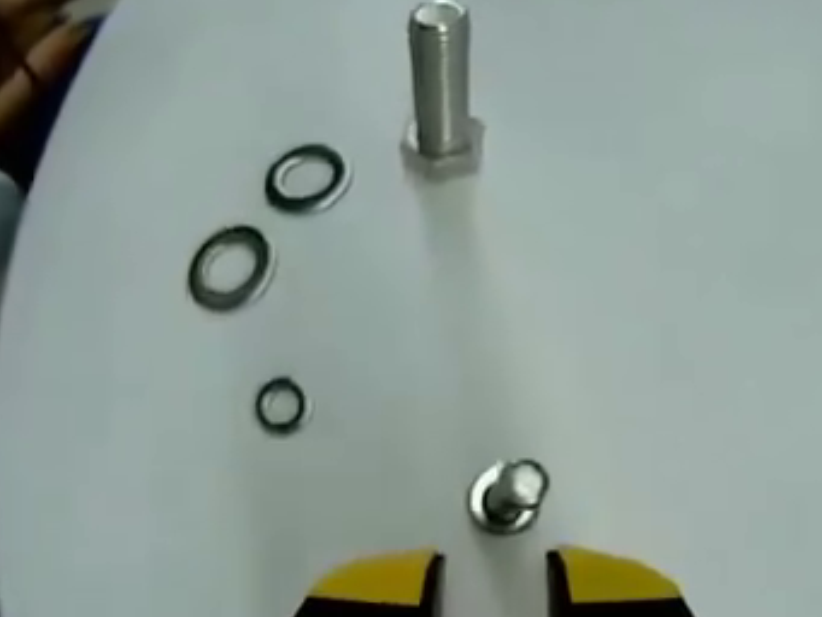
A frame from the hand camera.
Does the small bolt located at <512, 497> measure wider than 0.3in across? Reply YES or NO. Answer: YES.
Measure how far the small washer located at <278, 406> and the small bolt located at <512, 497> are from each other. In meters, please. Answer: 0.079m.
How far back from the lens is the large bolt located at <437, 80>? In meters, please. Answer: 0.153m.
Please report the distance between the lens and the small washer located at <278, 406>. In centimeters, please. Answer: 15.4cm.
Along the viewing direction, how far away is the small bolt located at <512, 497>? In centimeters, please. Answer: 14.1cm.
